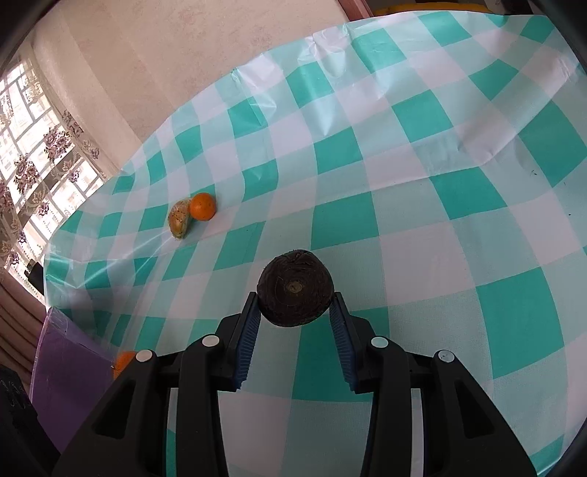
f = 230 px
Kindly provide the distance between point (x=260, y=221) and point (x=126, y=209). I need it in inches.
About 13.0 in.

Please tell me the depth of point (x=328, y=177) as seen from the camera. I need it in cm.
Around 24.4 cm.

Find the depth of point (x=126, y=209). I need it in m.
Roughly 0.366 m from the viewpoint.

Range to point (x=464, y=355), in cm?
Estimated at 8.3 cm.

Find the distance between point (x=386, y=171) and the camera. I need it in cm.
It's roughly 20.3 cm from the lens.

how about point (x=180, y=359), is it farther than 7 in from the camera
nope

